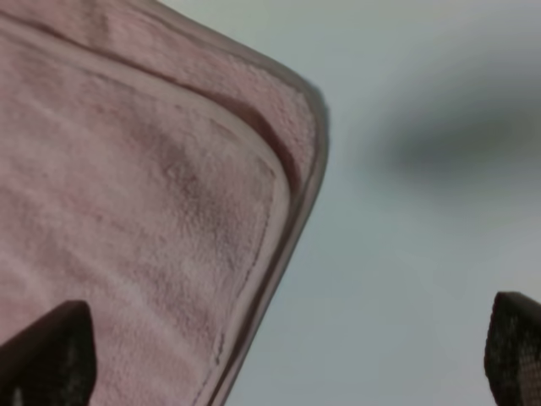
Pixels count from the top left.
Operator: I'm wondering how far the spot at pixel column 143, row 200 is from the stitched hem near column 279, row 212. Roughly is fine.
Robot: 59 millimetres or so.
Operator: For this image, is the spot at pixel column 407, row 121 less than 100 millimetres away from the camera?
Robot: no
Operator: Give me the depth of the stitched hem near column 279, row 212. Roughly is fine.
Robot: It's about 211 millimetres away.
Operator: How far off is the spot at pixel column 143, row 200 from whoever took this picture? Roughly is fine.
Robot: About 221 millimetres.
Operator: Determine the distance from the spot at pixel column 42, row 382 to the spot at pixel column 245, row 326. Roughly is fine.
Robot: It's about 155 millimetres.
Operator: Is the spot at pixel column 89, row 293 at less than 200 millimetres from the camera?
Robot: no
Operator: Is the spot at pixel column 245, row 326 less than 150 millimetres out from the lens?
Robot: no
Operator: Say how far the spot at pixel column 373, row 142 is from the spot at pixel column 407, row 121. Roughly is fine.
Robot: They're about 16 millimetres apart.
